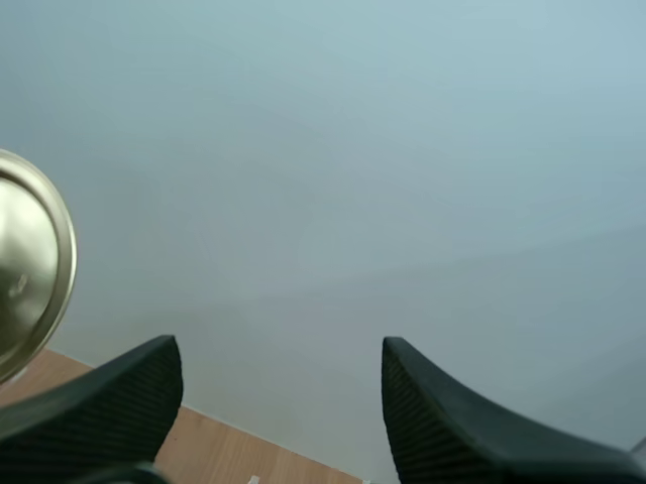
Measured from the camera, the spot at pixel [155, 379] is 10.2 cm away.
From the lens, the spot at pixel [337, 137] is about 37.4 cm away.
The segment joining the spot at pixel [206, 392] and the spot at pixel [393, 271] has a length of 34.9 cm.
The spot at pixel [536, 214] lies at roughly 37.8 cm from the camera.
